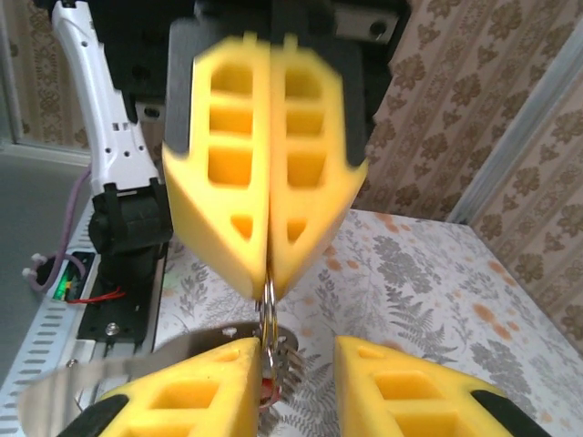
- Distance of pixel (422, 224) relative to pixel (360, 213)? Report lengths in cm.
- 16.2 cm
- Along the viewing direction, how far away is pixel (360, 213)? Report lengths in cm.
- 78.8 cm
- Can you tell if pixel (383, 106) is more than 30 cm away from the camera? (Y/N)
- Y
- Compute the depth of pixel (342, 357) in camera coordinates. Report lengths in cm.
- 7.9 cm
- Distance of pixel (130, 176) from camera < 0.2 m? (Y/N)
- N
